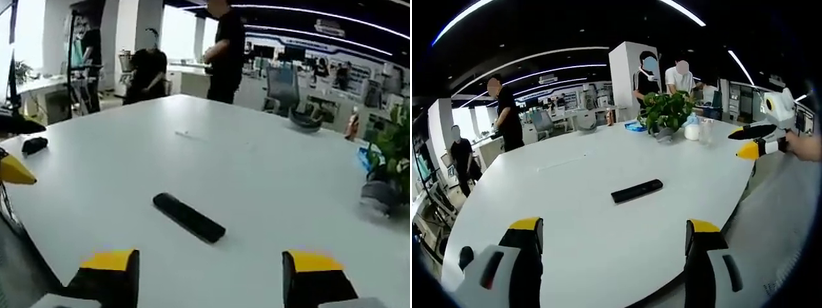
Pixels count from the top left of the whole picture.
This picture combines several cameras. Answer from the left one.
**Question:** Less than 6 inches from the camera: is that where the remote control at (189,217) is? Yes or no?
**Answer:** no

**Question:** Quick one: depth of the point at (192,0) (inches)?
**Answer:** Its depth is about 198.8 inches.

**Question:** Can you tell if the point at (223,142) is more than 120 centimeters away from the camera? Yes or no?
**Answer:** no

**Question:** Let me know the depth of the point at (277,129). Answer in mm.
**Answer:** 945 millimeters or so.

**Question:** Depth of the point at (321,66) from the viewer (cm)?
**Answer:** Close to 496.1 centimeters.

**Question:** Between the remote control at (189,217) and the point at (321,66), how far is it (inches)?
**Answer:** About 236.8 inches apart.

